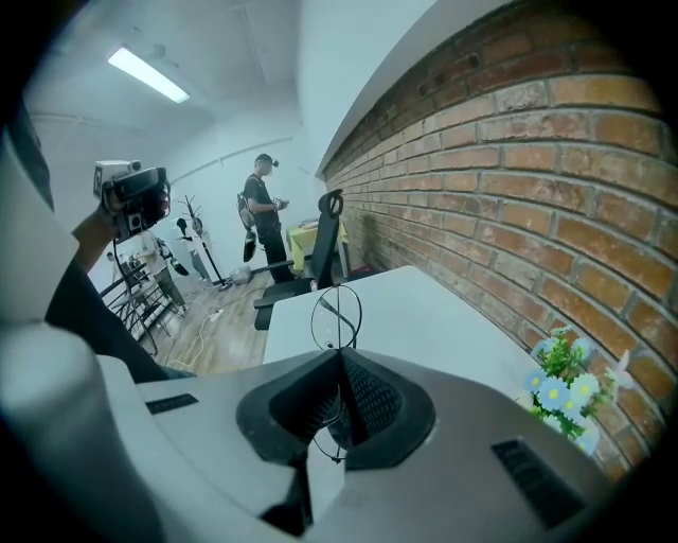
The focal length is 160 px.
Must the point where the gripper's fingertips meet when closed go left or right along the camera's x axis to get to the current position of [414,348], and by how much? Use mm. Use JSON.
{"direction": "right", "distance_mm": 182}

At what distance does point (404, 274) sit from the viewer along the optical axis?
63.0 cm

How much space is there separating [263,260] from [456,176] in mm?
3010

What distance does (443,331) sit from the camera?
358mm

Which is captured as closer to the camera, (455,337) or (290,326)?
(455,337)

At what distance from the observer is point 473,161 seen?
271mm

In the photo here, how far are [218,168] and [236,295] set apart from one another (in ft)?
7.036

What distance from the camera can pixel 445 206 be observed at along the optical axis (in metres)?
0.411

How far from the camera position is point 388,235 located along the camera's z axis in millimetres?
840

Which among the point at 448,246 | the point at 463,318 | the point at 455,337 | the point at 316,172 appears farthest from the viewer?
the point at 316,172

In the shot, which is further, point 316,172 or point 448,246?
point 316,172

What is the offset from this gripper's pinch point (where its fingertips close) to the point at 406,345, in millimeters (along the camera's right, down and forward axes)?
(165, 123, 245)

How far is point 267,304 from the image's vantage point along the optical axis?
785 millimetres

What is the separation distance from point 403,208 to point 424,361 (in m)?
0.582

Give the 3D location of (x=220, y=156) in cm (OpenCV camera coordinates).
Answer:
(-197.1, -190.6, 192.4)

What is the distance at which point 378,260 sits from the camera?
1.077 m

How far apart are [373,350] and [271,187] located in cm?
278.8

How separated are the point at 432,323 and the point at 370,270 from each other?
774mm

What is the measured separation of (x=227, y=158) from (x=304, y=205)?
1.558 m

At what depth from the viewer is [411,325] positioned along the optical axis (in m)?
0.402

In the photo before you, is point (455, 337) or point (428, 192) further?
point (428, 192)

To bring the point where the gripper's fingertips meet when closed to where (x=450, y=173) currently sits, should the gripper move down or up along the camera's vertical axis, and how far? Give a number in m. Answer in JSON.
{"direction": "up", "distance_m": 0.326}

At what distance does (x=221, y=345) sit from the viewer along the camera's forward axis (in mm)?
1367

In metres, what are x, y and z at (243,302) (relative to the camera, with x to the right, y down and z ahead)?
(-1.381, 0.432, 2.044)

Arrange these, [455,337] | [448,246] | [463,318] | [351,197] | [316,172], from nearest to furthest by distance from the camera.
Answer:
[455,337] → [463,318] → [448,246] → [351,197] → [316,172]

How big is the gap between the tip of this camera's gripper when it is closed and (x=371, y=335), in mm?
325

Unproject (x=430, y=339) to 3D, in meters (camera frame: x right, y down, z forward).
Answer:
(0.221, 0.166, 0.347)
